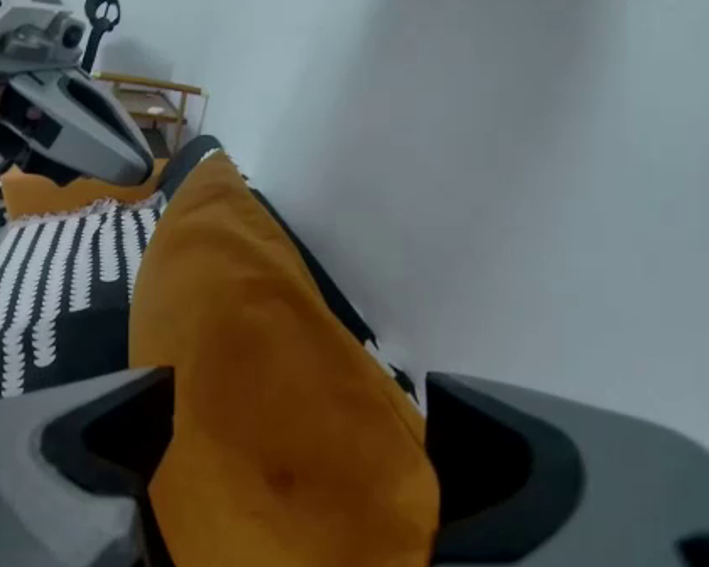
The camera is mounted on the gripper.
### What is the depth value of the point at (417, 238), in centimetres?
23.8 centimetres

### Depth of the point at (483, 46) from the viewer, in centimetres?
15.3 centimetres

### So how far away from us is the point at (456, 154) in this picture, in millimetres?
196 millimetres

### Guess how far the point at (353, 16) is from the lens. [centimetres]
22.0 centimetres

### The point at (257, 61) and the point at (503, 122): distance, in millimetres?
506 millimetres

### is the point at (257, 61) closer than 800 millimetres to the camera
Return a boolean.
true

